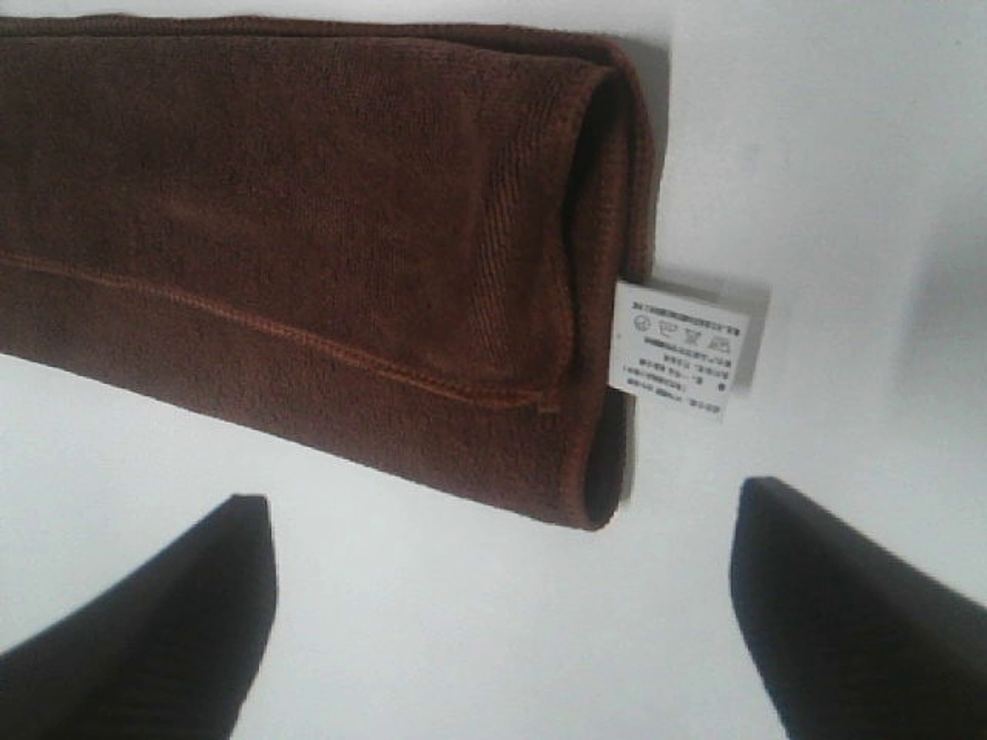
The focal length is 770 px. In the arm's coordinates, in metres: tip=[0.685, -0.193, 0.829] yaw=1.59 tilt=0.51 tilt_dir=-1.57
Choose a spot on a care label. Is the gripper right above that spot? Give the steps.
Care label: at (687, 338)
Spot straight below the gripper: (638, 383)
Error right in the picture: about 0.010 m
Error up in the picture: about 0.014 m
Picture right, in the arm's axes = (cos(yaw), sin(yaw)) = (cos(1.59), sin(1.59)) = (-0.019, 1.000)
Picture up, in the arm's axes = (-sin(yaw), cos(yaw)) = (-1.000, -0.019)
Move = error right * picture right + error up * picture up = 0.010 * (-0.019, 1.000) + 0.014 * (-1.000, -0.019) = (-0.014, 0.010) m
Target = tip + move = (0.685, -0.193) + (-0.014, 0.010) = (0.671, -0.183) m
Length of the move = sqrt((-0.014)^2 + 0.010^2) = 0.017 m
Lined up (within 0.02 m)? 0.017 < 0.02, so yes
